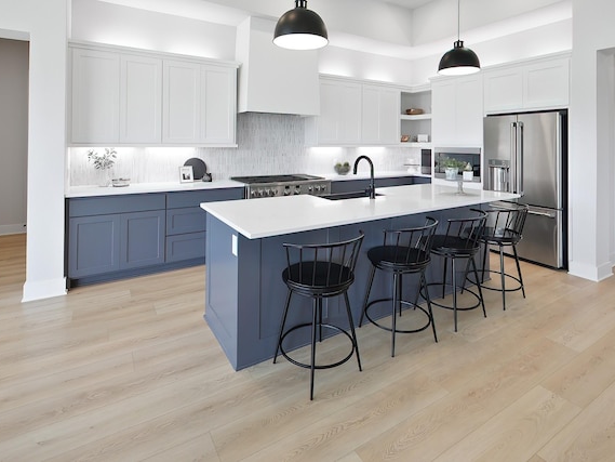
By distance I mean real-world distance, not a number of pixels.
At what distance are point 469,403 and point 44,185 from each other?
3.86 m

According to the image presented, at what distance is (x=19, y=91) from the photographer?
20.4 feet

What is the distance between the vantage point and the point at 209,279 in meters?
3.19

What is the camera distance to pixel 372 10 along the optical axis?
5.95m

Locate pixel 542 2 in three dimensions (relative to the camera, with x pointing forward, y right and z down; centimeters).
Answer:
(467, 269, -262)

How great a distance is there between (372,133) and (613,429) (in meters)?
5.15

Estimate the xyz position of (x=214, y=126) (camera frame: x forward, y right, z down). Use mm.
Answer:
(5006, -1131, -1277)

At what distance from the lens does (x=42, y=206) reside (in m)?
3.78

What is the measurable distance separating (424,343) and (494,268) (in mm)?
2320

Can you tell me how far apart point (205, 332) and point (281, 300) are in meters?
0.76

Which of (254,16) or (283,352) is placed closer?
(283,352)

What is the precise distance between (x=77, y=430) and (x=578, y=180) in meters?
4.95

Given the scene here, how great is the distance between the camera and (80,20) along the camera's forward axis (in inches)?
175

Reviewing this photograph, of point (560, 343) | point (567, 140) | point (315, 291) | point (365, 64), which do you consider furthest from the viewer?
point (365, 64)

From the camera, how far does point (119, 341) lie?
2972 millimetres

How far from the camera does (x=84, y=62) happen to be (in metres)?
4.12

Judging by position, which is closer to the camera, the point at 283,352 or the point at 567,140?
the point at 283,352

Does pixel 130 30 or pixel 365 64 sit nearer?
pixel 130 30

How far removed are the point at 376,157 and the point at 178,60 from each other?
12.0 feet

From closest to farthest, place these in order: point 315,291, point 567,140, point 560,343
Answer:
point 315,291 < point 560,343 < point 567,140

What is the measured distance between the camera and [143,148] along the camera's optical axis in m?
4.91

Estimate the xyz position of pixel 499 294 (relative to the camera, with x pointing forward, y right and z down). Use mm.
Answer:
(3902, 1841, 610)

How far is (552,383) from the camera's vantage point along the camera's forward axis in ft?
8.00
